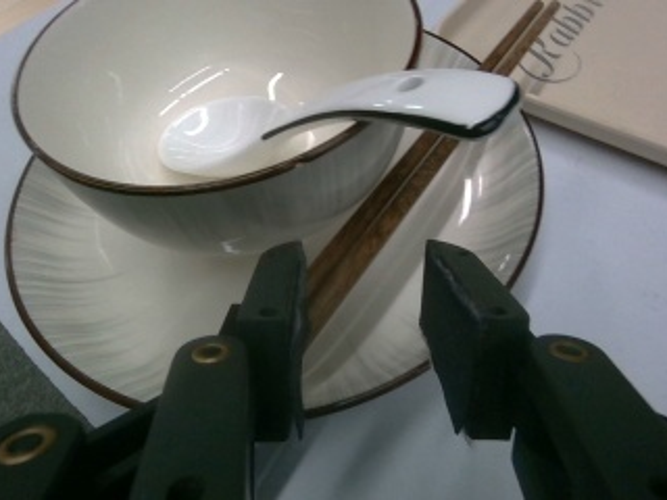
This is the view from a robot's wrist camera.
**How far does the white spoon seen at (401, 98) lie from the point of view of this shot? A rough figure will do.**
about 0.09 m

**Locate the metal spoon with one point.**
not found

